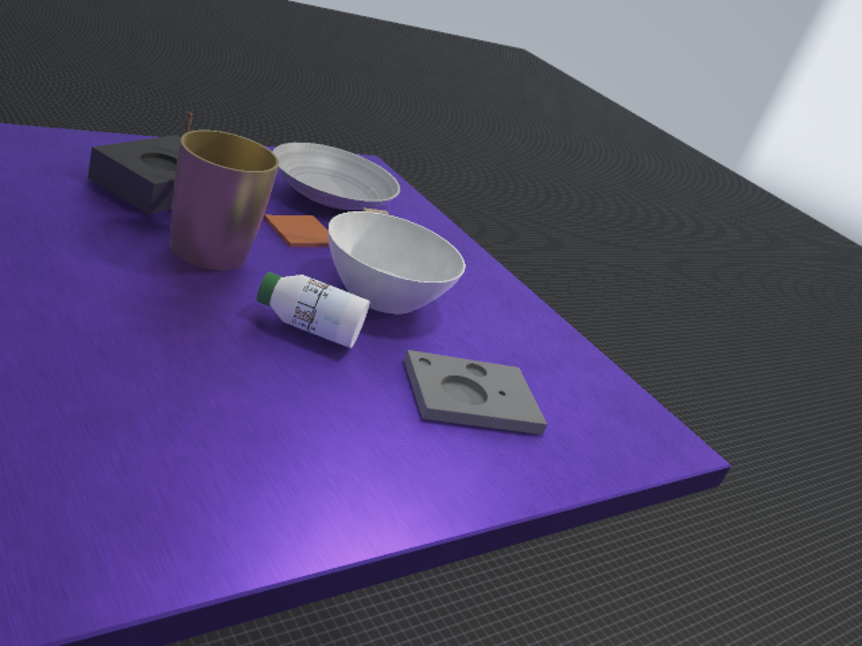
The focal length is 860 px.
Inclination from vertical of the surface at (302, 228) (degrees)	90°
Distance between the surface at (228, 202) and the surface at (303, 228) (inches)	7.2 in
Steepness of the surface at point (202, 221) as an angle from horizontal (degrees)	85°
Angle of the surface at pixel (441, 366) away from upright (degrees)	90°
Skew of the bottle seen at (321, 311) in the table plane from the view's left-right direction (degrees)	11°
